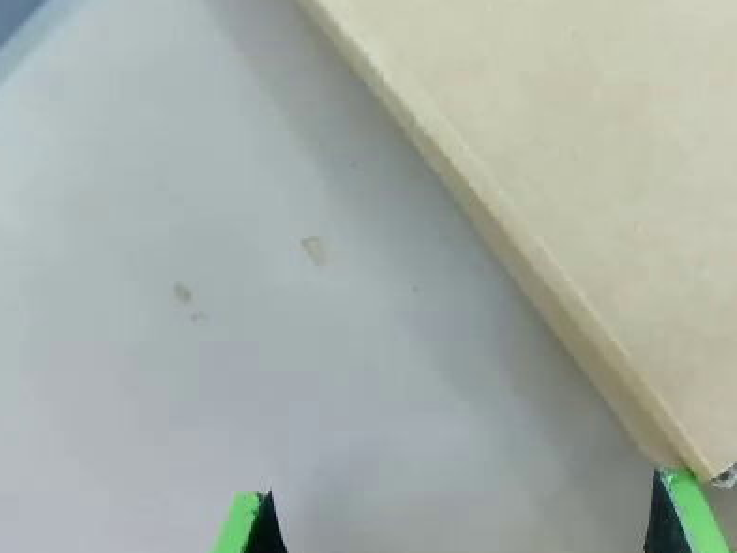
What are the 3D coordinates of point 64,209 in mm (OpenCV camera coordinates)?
(-144, -32, 300)

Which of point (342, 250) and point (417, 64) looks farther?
point (342, 250)

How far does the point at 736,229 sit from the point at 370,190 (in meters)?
0.16

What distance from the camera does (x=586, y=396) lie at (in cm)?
23.1

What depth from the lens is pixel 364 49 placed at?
0.16m

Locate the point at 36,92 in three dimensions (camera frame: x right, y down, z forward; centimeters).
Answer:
(-17.4, -9.6, 31.8)

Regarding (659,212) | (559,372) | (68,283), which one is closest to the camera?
(659,212)

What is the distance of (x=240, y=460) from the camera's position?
0.26 m

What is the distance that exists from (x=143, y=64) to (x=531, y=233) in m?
0.23

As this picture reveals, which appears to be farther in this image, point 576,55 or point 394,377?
point 394,377

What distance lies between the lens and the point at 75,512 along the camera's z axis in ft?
0.90

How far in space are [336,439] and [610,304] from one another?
143 millimetres

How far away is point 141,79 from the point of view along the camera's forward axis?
11.81 inches

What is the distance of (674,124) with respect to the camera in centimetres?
13.4

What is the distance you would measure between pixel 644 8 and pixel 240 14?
0.20 m

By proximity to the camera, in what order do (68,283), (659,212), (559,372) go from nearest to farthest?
1. (659,212)
2. (559,372)
3. (68,283)

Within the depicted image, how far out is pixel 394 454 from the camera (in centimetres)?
24.5

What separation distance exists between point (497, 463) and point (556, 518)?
2.9 cm

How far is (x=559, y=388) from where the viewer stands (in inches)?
9.22

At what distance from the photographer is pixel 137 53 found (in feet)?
1.00

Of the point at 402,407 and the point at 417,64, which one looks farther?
the point at 402,407

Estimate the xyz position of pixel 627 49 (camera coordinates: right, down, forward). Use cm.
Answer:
(5.7, -5.1, 13.9)

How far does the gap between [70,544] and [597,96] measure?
0.28 meters
